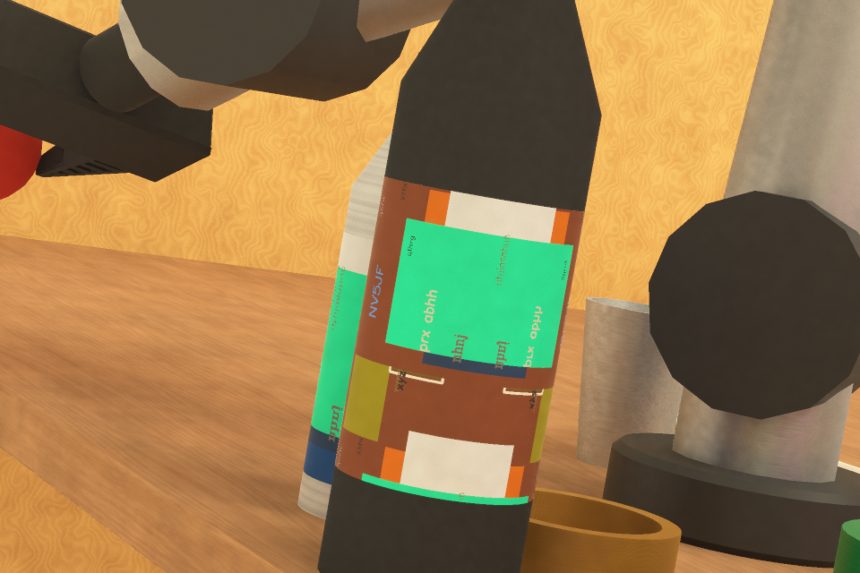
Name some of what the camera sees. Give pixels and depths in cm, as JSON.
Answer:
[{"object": "cup", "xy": [622, 380], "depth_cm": 119.1}]

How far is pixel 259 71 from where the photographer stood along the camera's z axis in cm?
98.4

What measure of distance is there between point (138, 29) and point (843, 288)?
34.3 cm

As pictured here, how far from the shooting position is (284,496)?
957 mm

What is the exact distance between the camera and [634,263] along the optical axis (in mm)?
2282

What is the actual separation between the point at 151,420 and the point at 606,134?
3.967 ft

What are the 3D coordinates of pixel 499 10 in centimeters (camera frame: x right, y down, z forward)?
(2.5, -10.0, 78.8)

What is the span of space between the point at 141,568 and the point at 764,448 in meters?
1.154

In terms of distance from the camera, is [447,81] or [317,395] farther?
[317,395]

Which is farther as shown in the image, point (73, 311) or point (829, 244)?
point (73, 311)

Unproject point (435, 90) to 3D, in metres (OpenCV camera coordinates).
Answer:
(0.002, -0.070, 0.785)

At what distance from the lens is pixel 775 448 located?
3.360ft

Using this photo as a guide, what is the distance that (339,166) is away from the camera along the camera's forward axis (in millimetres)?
2109

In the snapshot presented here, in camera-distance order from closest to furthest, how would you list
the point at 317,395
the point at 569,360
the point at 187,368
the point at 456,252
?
the point at 456,252 < the point at 317,395 < the point at 187,368 < the point at 569,360

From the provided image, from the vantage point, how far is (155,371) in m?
1.274

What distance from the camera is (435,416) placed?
78.6cm

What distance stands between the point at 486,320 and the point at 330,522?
0.329ft

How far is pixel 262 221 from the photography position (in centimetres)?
208.0
